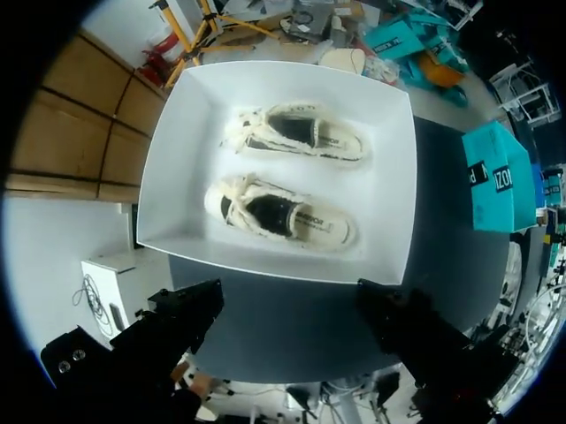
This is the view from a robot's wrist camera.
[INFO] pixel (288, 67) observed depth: 21 centimeters
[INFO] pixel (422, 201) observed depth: 34 centimeters
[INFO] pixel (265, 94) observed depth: 28 centimeters
